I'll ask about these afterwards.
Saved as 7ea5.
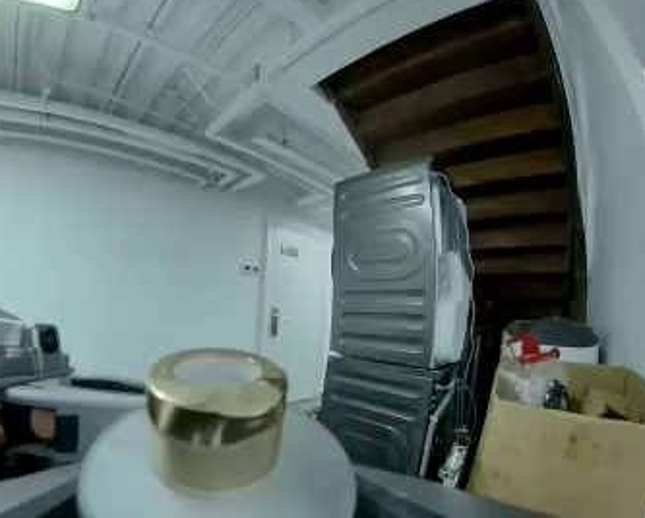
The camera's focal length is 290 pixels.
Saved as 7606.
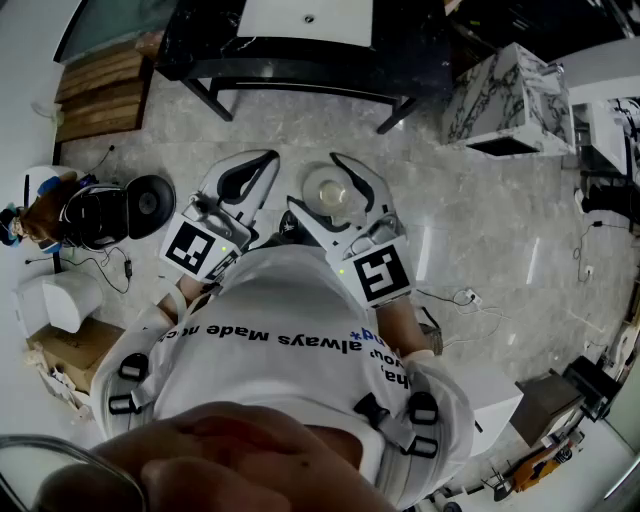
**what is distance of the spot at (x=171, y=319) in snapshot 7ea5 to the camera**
approximately 7.0 ft

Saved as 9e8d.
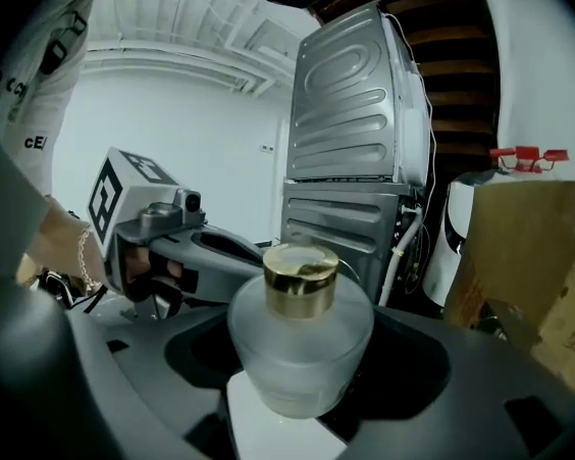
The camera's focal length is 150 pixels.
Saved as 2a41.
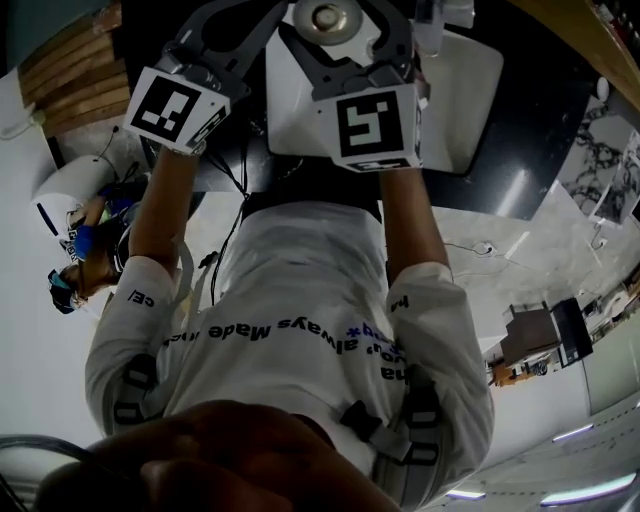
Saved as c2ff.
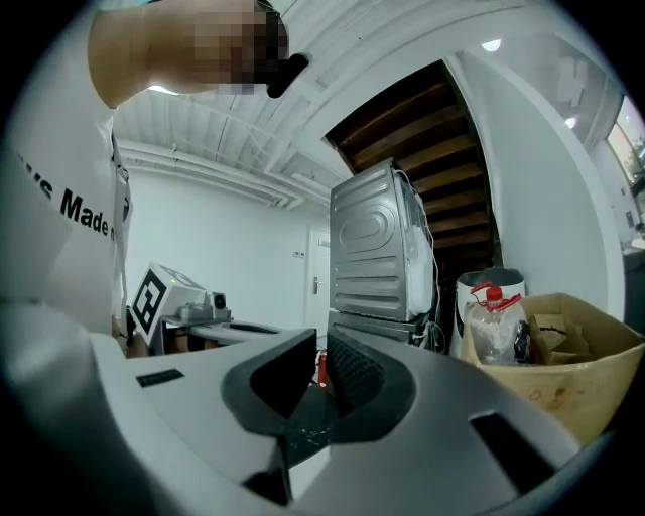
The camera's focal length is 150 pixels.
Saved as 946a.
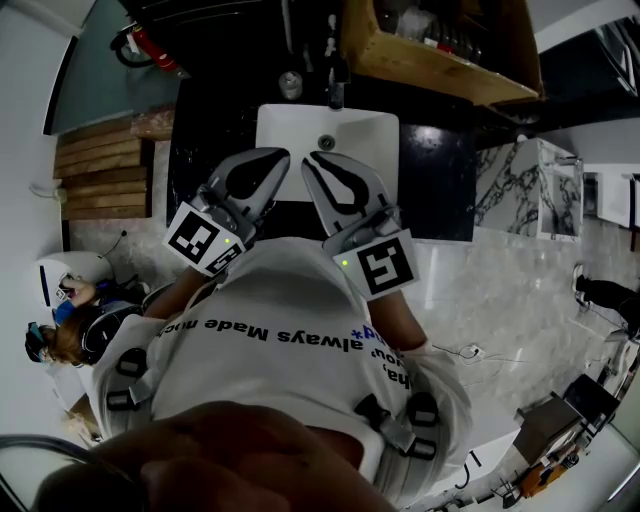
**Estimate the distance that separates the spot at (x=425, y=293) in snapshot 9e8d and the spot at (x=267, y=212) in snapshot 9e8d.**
approximately 7.0 ft

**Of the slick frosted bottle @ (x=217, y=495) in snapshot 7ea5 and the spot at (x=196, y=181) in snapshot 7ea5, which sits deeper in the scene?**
the spot at (x=196, y=181) in snapshot 7ea5

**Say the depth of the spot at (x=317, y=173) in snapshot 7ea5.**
approximately 9.2 ft

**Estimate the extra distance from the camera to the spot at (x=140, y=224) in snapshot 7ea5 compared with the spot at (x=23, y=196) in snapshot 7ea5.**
approximately 2.2 ft

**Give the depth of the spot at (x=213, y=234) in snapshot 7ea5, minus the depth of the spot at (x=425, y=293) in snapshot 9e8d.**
6.0 ft

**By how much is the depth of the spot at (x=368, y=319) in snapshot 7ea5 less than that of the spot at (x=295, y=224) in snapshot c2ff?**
4.1 ft

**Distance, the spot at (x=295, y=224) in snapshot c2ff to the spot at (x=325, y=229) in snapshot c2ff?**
approximately 2.2 ft

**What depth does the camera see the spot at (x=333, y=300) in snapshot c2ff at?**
approximately 3.0 ft

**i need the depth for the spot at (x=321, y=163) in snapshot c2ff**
approximately 5.3 ft

